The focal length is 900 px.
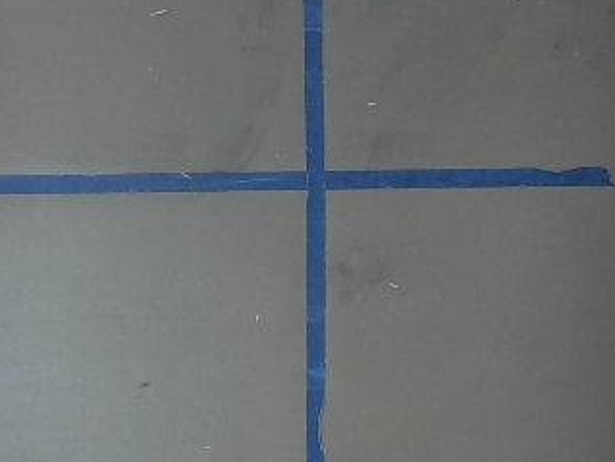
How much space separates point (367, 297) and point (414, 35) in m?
0.137

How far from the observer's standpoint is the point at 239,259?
0.478 m

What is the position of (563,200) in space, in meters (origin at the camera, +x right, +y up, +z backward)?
(0.134, 0.015, -0.478)

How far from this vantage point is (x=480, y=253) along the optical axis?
0.480 m

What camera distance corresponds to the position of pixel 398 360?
0.483 meters

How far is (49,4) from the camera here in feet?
1.530

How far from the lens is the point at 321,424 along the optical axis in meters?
0.485

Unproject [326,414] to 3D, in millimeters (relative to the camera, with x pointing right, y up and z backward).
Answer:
(11, -100, -485)

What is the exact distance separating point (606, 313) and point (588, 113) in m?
0.105

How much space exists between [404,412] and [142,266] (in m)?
0.162

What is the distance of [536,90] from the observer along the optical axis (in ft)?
1.554

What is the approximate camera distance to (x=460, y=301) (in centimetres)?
48.1

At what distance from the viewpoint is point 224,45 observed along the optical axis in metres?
0.469

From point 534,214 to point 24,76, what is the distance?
27.6 centimetres

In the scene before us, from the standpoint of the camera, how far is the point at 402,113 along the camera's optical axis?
47.3cm

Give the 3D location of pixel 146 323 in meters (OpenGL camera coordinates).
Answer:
(-0.087, -0.050, -0.480)

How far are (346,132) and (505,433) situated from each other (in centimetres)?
18.3

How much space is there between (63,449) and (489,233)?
0.259m
